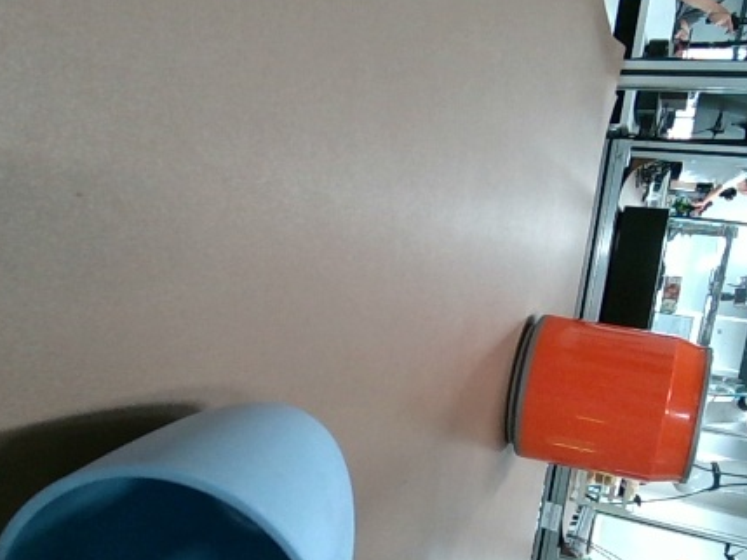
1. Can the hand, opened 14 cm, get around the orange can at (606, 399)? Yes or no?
No
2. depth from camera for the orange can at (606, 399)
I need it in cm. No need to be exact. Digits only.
74
